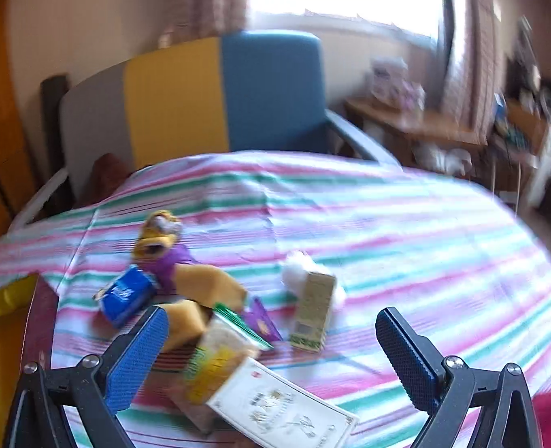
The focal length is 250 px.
Q: hey which is further back, point <413, 214> or the white box located at <285, 410>
A: point <413, 214>
Q: Give me the range from the camera to point <83, 184>. Give it in centimetres. Roughly is fine.
A: 85
Q: Camera distance of point <245, 359>? Give it in centimetres. Roughly is fine.
A: 17
Q: Could you check which is nearer to the camera, point <254, 255> or point <82, 221>?
A: point <254, 255>
Q: Which is closest to the camera between point <354, 190> and point <442, 248>?
A: point <442, 248>
